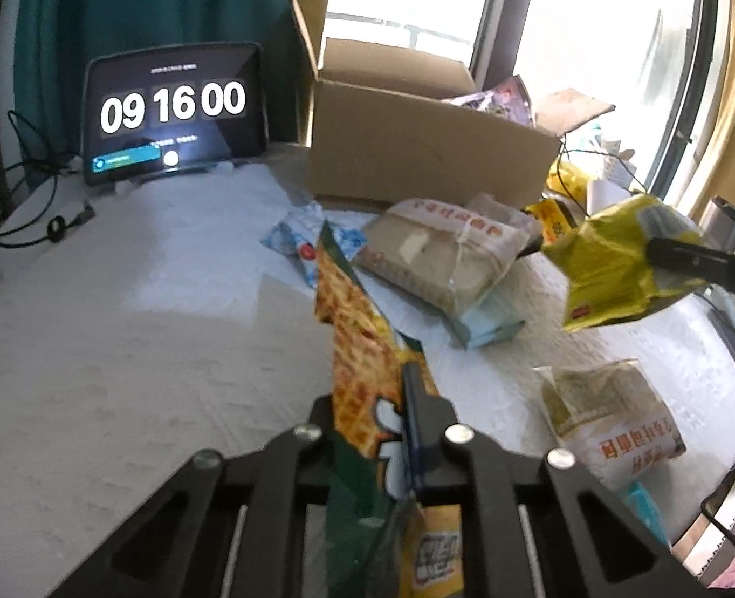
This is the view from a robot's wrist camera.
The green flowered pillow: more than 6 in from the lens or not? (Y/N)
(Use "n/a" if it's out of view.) n/a
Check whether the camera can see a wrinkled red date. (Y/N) N.
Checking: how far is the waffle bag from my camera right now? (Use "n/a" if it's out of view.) 4.1 in.
